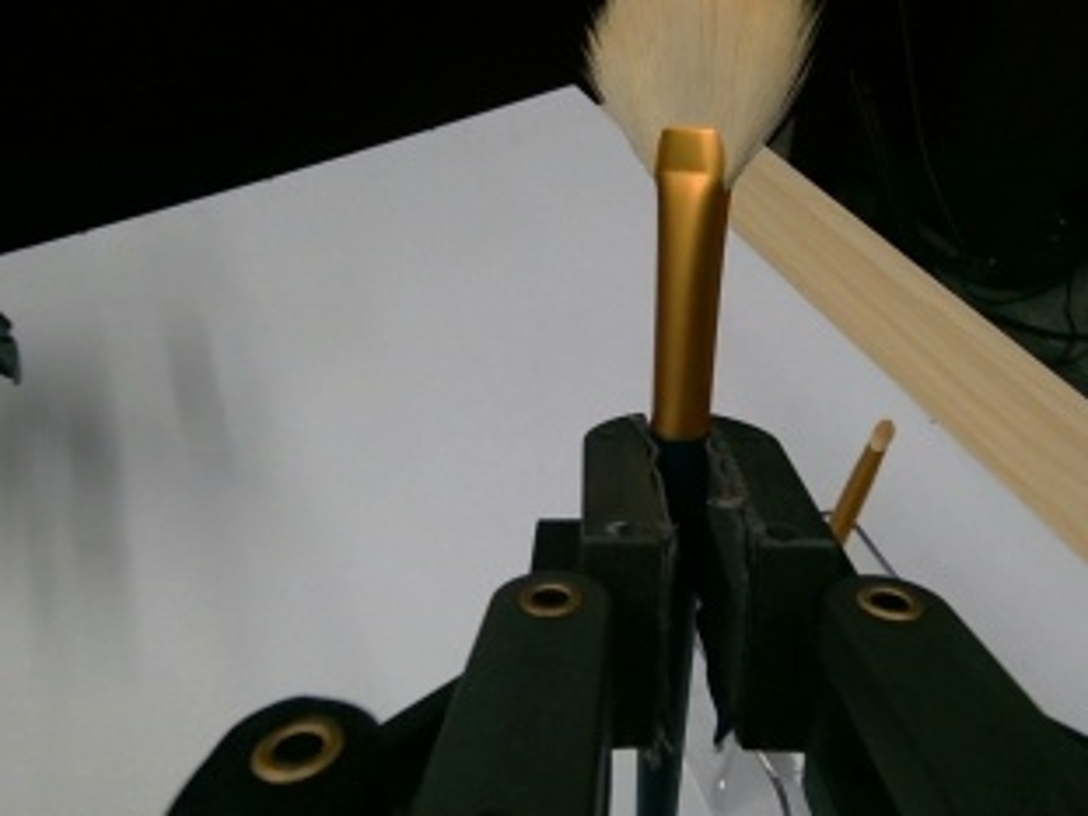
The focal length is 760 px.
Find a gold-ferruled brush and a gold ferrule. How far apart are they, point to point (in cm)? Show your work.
Gold-ferruled brush: at (694, 61), depth ~ 8.3 cm
Gold ferrule: at (687, 162), depth ~ 8.3 cm
Gap in the image plane ~ 1.1 cm
Depth gap = 8.3 - 8.3 = 0.0 cm
Distance = sqrt(gap in the image plane**2 + depth gap**2) = sqrt(1.1**2 + 0.0**2) = 1.1 cm
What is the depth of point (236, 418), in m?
0.405
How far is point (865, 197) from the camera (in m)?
1.464
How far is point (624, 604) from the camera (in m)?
0.075
